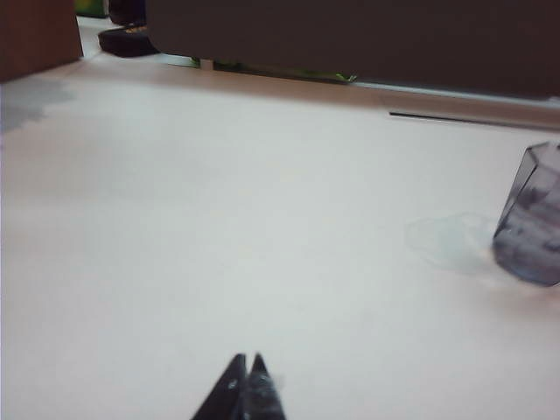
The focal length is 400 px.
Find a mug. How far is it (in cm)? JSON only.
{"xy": [533, 218], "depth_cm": 31.8}
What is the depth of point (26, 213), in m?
0.357
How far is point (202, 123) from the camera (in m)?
0.554
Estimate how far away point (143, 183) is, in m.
0.416
